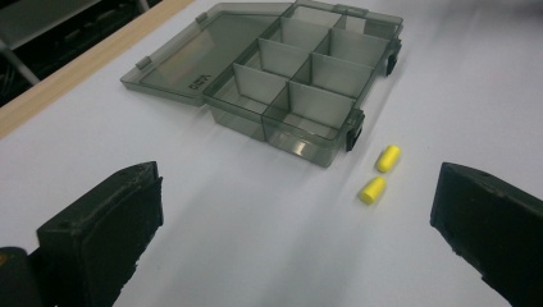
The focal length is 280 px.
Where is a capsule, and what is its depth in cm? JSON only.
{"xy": [370, 193], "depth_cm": 21.8}
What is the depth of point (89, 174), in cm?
26.8
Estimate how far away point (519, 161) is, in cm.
23.7
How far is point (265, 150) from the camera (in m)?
0.27
